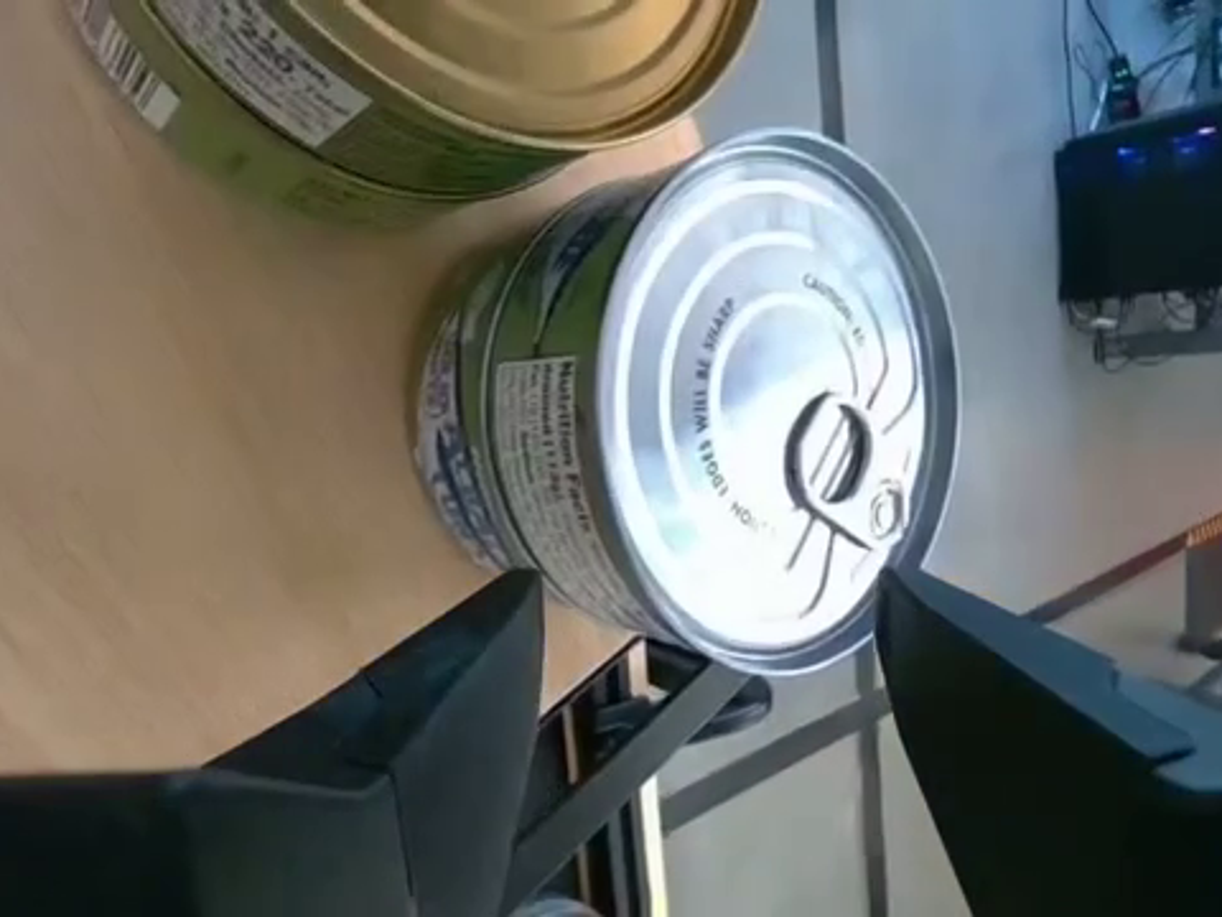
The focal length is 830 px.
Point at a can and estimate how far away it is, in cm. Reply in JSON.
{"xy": [444, 92], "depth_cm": 9.6}
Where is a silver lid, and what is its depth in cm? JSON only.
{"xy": [767, 393], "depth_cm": 12.6}
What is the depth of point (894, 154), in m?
1.904
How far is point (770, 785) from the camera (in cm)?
176.4
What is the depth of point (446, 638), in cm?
8.0
